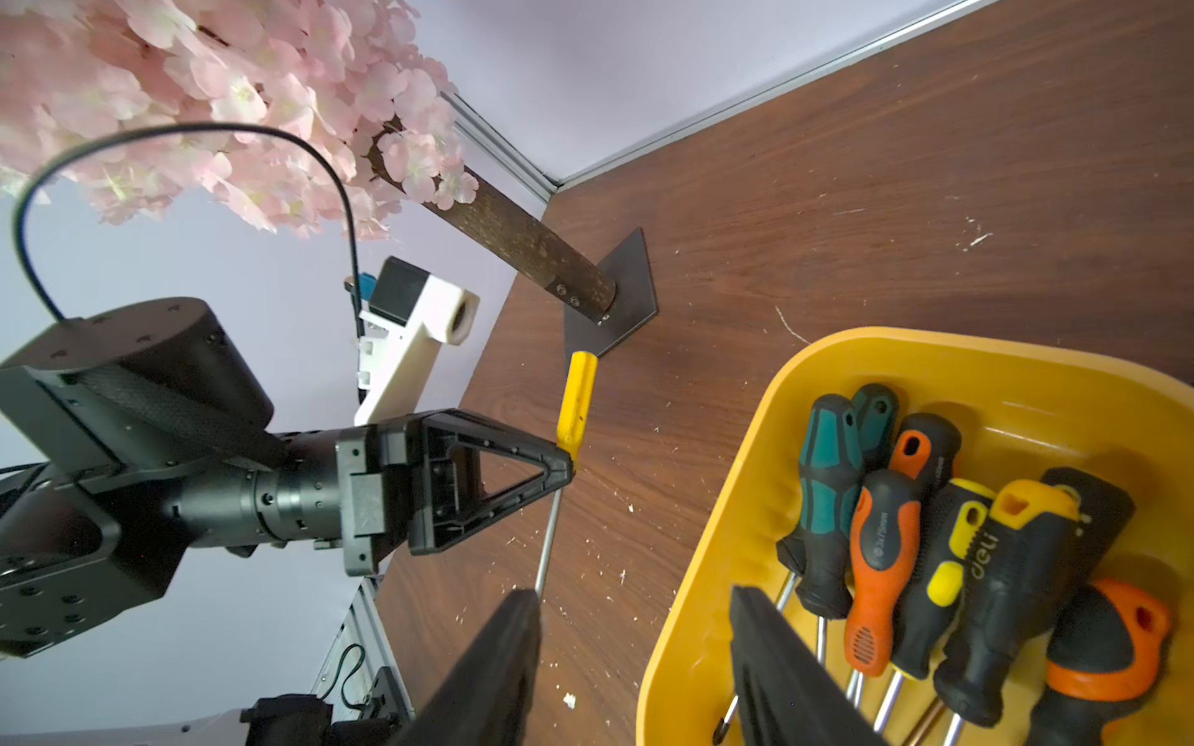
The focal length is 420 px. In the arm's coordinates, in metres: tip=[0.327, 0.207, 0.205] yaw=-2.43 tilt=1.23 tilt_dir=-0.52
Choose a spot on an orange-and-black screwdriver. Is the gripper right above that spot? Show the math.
Orange-and-black screwdriver: pixel (1088, 703)
Spot straight below the gripper: (867, 661)
Offset right in the picture ≈ 0.066 m
Offset up in the picture ≈ -0.014 m
Picture right, in the arm's axes = (cos(yaw), sin(yaw)) = (cos(-2.43), sin(-2.43)) = (-0.757, -0.653)
Picture up, in the arm's axes = (-sin(yaw), cos(yaw)) = (0.653, -0.757)
Move = offset right * picture right + offset up * picture up = 0.066 * (-0.757, -0.653) + (-0.014) * (0.653, -0.757) = (-0.059, -0.033) m
New position = tip + move = (0.327, 0.207) + (-0.059, -0.033) = (0.268, 0.174) m
Length of the move = sqrt((-0.059)^2 + (-0.033)^2) = 0.068 m
Lined up (within 0.02 m)? 0.068 >= 0.02, so no
